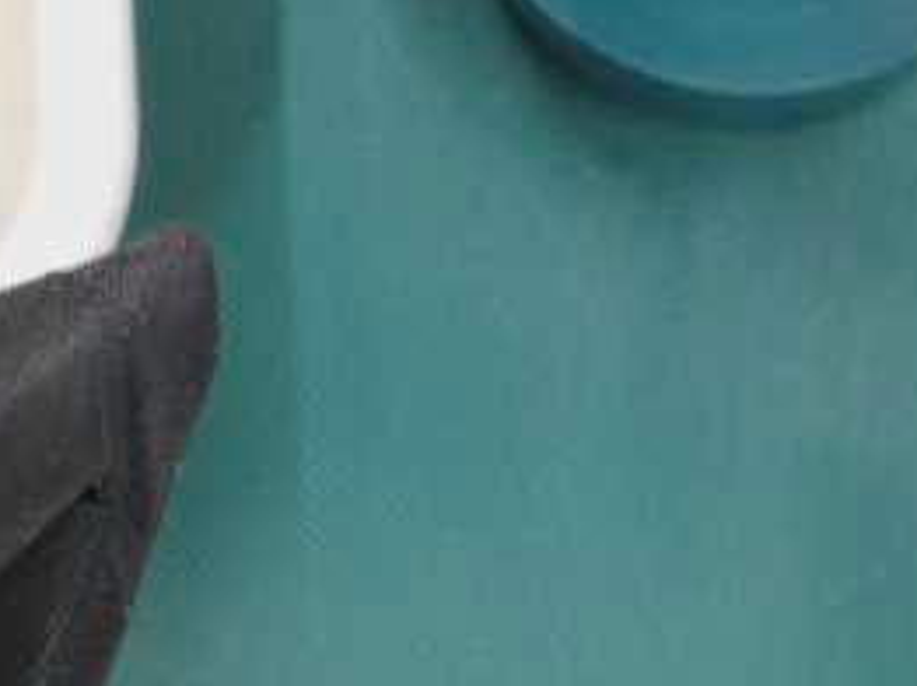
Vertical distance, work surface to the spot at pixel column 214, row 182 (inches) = 0.0
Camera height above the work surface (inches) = 10.4
